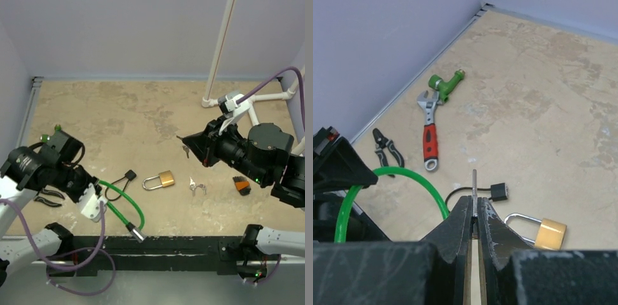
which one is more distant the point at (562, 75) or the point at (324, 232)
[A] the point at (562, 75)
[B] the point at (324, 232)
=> A
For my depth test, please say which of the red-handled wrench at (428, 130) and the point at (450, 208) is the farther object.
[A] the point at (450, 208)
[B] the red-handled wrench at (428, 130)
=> B
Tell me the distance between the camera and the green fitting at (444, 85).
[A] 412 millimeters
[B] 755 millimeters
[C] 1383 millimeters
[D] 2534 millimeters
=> B
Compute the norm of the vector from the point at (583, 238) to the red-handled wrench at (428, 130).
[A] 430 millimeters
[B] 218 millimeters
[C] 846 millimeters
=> A
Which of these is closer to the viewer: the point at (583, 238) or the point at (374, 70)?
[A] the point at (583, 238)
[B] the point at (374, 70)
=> A
